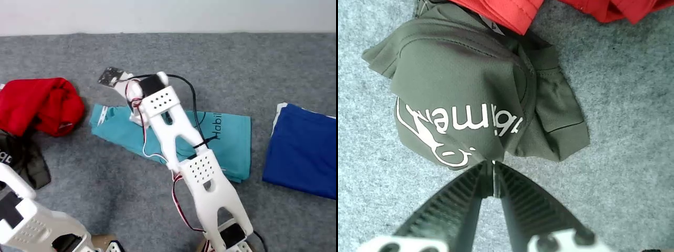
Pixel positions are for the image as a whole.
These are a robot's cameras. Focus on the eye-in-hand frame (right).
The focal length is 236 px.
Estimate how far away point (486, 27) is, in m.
0.166
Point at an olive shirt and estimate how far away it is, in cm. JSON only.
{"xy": [463, 105], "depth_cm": 12.8}
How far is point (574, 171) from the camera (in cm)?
22.6
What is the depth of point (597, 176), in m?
0.224
